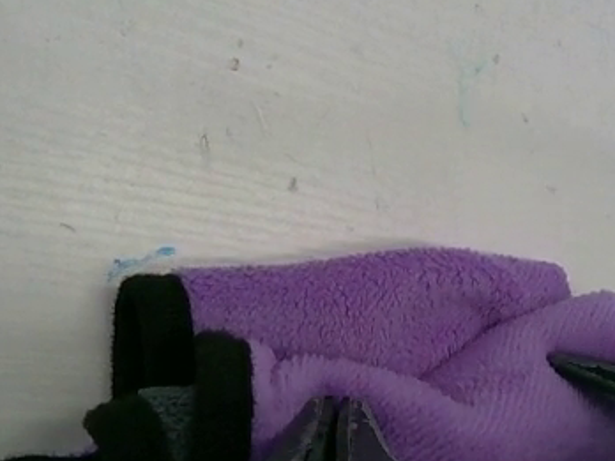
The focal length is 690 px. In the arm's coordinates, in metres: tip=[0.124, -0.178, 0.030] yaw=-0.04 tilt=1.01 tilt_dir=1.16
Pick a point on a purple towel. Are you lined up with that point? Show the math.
Purple towel: pixel (400, 324)
Where the gripper would land, going straight down: (290, 407)
Offset right in the image ≈ 0.020 m
Offset up in the image ≈ 0.021 m
Image right, in the arm's axes = (cos(yaw), sin(yaw)) = (cos(-0.04), sin(-0.04)) = (0.999, -0.040)
Image up, in the arm's axes = (-sin(yaw), cos(yaw)) = (0.040, 0.999)
Move = offset right · image right + offset up · image up = 0.020 · (0.999, -0.040) + 0.021 · (0.040, 0.999) = (0.021, 0.020) m
Goal = tip + move = (0.124, -0.178) + (0.021, 0.020) = (0.145, -0.158) m
Distance to move = √(0.021² + 0.020²) = 0.029 m
Lined up (within 0.02 m)? 0.029 ≥ 0.02, so no
